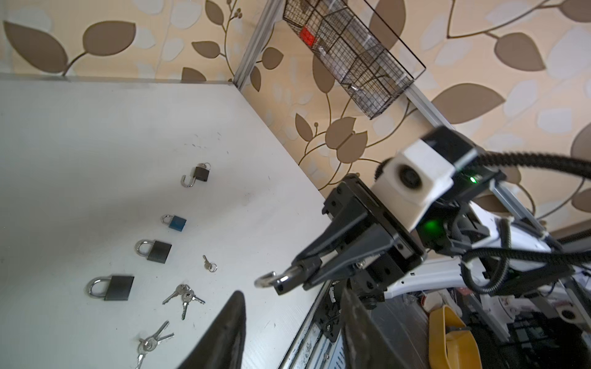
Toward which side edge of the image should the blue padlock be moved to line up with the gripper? right
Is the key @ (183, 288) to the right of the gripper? no
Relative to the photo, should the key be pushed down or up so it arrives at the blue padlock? up
